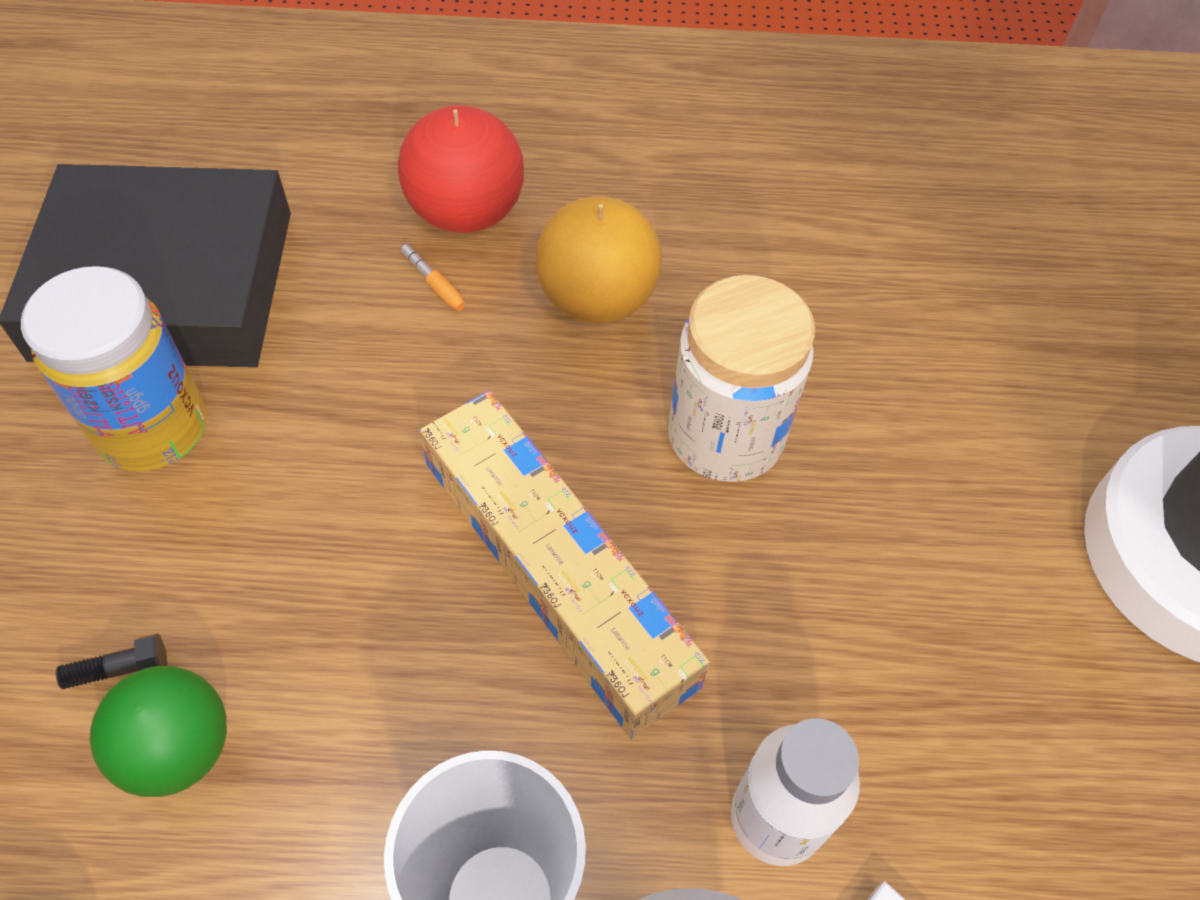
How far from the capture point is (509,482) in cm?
54.7

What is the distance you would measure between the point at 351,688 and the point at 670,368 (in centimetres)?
25.2

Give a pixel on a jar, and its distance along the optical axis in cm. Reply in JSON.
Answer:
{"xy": [114, 367], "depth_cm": 51.6}

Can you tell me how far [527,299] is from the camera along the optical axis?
0.658 metres

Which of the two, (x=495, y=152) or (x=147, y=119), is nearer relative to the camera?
(x=495, y=152)

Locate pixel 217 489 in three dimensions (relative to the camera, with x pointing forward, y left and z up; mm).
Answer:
(584, 205, -21)

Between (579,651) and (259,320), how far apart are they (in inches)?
10.82

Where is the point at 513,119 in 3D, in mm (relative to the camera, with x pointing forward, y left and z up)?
(739, 59, 224)

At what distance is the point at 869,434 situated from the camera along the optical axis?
614 mm

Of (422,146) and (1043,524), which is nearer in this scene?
(1043,524)

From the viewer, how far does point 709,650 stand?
54.4 centimetres

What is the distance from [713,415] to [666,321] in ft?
0.418

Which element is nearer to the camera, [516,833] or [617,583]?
[516,833]

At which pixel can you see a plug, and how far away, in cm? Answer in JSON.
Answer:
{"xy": [435, 280], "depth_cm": 65.1}

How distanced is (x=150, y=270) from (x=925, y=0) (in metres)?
1.979

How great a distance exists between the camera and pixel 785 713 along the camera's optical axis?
52.8 cm

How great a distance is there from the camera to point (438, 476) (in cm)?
58.3

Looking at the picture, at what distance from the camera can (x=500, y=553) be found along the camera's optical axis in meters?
0.551

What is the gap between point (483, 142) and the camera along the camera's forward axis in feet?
2.075
